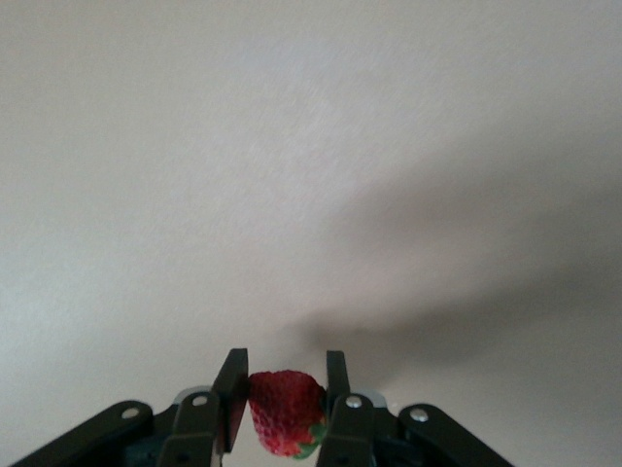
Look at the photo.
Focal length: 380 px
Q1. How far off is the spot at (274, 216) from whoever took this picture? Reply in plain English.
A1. In camera coordinates, the spot at (274, 216) has a depth of 7.6 in.

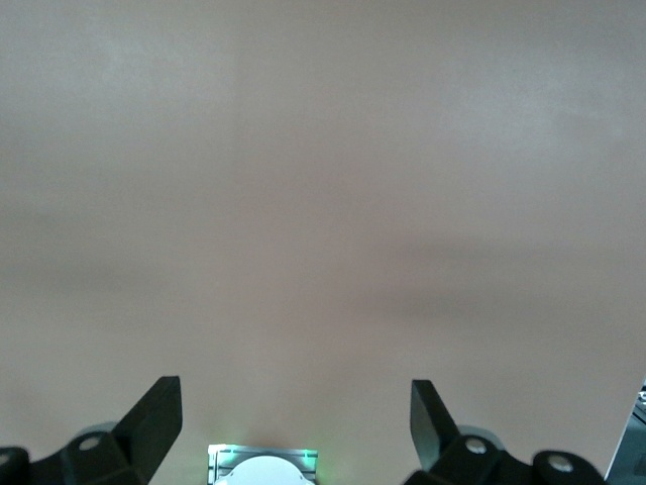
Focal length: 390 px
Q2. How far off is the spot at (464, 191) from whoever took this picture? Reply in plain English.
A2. In camera coordinates, the spot at (464, 191) has a depth of 23.4 in.

